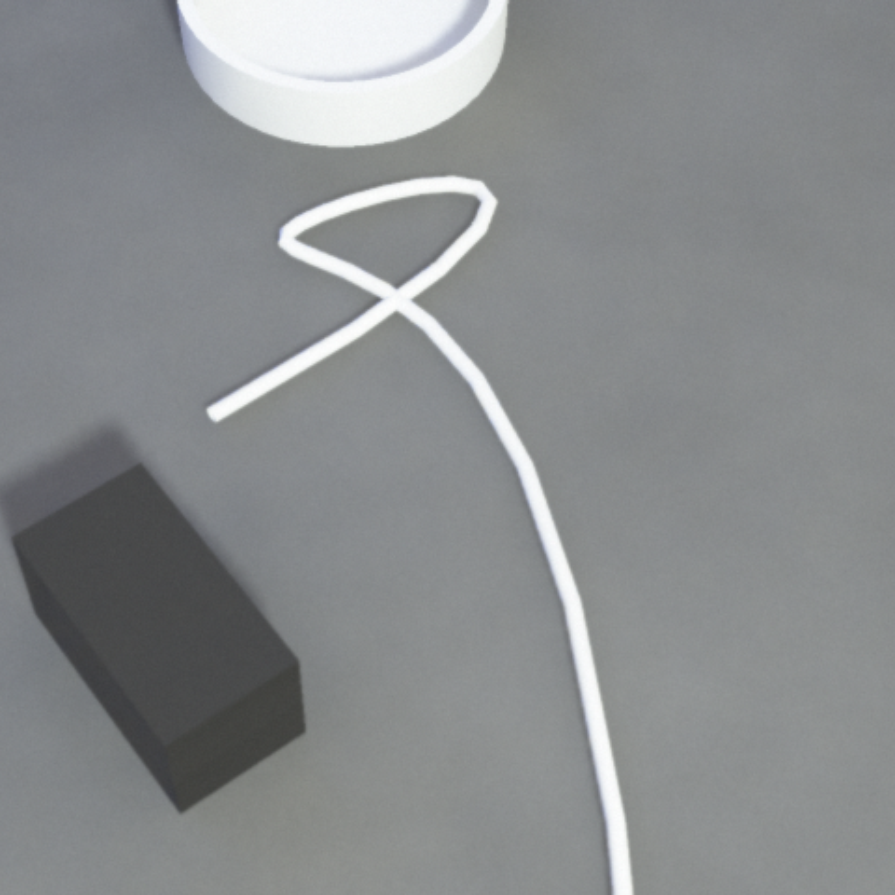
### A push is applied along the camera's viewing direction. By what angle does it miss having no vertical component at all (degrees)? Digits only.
55

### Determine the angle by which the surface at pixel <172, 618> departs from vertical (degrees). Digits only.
90

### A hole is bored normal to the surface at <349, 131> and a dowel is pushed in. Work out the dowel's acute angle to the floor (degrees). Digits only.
1

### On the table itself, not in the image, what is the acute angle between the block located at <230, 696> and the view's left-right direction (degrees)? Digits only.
53

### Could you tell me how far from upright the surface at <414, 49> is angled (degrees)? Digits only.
90

